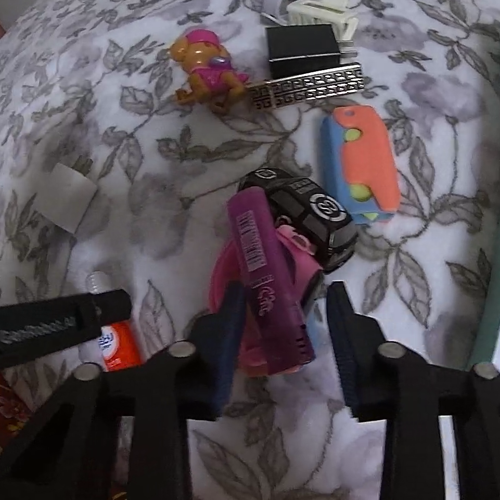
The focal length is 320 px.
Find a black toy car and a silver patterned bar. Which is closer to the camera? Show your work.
Black toy car: pixel (311, 216), depth ≈ 15.2 cm
Silver patterned bar: pixel (308, 89), depth ≈ 20.5 cm
Depths: 15.2 < 20.5
Closer to the camera: black toy car
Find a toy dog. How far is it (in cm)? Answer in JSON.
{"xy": [207, 68], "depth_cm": 21.7}
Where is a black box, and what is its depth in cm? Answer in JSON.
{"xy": [300, 50], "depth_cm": 20.3}
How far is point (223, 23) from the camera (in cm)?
27.1
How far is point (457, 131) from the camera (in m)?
0.194
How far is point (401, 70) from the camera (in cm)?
21.9
